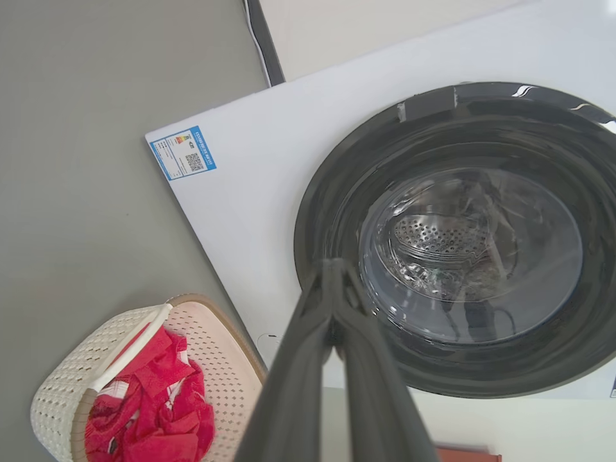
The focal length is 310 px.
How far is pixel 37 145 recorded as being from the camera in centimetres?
40.1

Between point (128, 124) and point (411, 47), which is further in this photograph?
point (128, 124)

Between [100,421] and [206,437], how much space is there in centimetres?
17.0

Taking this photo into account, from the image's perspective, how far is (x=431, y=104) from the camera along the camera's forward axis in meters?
0.354

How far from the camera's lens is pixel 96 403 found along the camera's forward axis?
15.05 inches

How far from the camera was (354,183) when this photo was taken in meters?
0.447

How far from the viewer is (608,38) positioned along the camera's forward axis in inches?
11.23

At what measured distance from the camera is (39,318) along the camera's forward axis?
38.3 cm

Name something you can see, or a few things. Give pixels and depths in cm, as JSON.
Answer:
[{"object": "basket", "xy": [65, 392], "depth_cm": 32.2}]

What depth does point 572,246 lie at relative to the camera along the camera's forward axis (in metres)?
0.395

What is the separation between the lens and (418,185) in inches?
17.58

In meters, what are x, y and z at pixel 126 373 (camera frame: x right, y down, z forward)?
(-0.241, 0.190, 0.422)

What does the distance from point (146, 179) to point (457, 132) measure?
0.475 meters

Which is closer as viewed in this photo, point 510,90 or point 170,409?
point 510,90

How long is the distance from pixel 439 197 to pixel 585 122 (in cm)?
19.3

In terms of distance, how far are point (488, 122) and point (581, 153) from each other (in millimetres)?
111

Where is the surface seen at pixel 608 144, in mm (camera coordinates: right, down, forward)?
(333, -97, 312)
